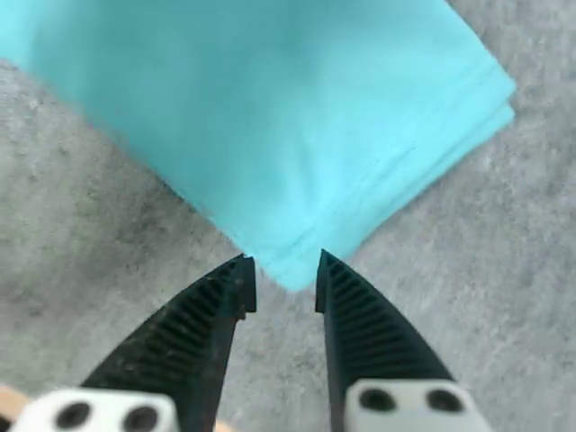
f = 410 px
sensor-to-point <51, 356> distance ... 23 centimeters
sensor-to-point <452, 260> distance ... 21 centimeters
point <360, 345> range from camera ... 9 centimeters
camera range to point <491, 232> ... 20 centimeters
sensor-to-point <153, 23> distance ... 17 centimeters
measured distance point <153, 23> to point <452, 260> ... 18 centimeters
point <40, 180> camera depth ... 20 centimeters
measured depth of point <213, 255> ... 21 centimeters
